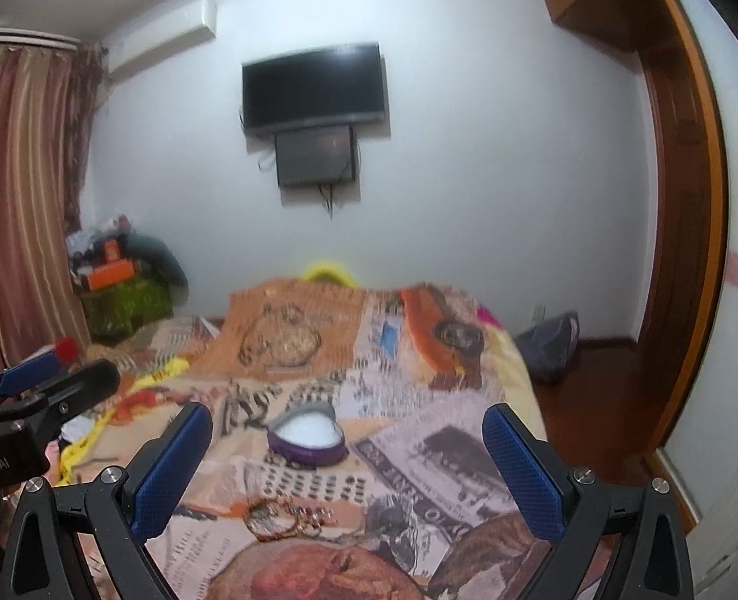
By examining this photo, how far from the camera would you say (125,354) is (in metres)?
0.94

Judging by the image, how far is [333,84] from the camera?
1.32m

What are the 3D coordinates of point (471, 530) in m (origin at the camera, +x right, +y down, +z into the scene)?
(0.101, 0.212, 0.232)

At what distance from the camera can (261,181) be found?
1.57 metres

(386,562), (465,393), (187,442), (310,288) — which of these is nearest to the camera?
(187,442)

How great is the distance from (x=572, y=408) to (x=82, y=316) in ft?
9.06

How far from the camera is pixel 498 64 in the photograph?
1.27 metres

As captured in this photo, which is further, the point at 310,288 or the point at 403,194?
the point at 403,194

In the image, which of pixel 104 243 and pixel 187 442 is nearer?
pixel 187 442

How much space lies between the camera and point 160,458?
71 mm

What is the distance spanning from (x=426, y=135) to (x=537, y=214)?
0.72 m

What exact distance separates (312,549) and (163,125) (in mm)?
2174

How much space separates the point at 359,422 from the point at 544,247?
1.58 m

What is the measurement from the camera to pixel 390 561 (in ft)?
0.69

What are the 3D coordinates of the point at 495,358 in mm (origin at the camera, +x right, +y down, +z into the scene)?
(322, 144, 760)

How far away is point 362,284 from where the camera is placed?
1.72m

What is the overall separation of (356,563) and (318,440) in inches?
7.63

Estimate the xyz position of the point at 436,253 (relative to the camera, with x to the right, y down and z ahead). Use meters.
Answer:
(0.353, -0.244, 1.635)

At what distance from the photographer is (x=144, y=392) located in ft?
1.55

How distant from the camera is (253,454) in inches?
14.15

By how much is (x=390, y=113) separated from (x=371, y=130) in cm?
13.3

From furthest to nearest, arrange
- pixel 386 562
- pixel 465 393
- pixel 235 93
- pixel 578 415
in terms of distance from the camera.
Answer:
pixel 235 93 → pixel 578 415 → pixel 465 393 → pixel 386 562

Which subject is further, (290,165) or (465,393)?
(290,165)
